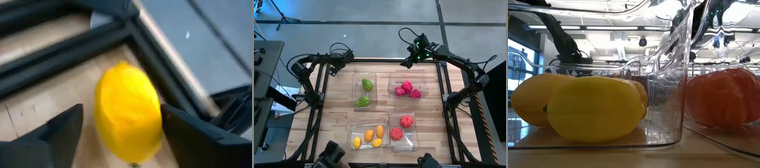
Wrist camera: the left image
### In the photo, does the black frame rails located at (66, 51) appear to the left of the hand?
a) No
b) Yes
b

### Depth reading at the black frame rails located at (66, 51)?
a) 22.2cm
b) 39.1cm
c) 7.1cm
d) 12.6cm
d

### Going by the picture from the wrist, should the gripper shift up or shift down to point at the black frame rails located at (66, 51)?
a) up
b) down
a

